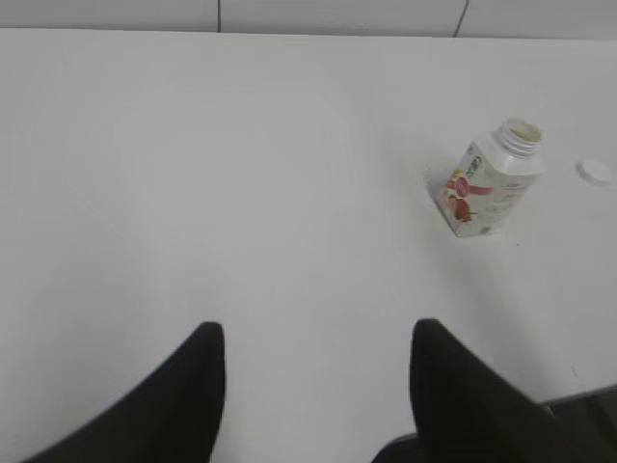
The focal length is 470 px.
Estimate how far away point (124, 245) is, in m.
0.363
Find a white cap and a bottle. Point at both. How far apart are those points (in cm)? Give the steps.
White cap: at (592, 171), depth ≈ 49.0 cm
Bottle: at (499, 166), depth ≈ 35.7 cm
Offset in the image plane ≈ 14.7 cm
Depth offset = 49.0 - 35.7 = 13.3 cm
Straight-line distance = √(offset in the image plane² + depth offset²) = √(14.7² + 13.3²) = 19.8 cm
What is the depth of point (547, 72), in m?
0.637
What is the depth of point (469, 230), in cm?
40.8
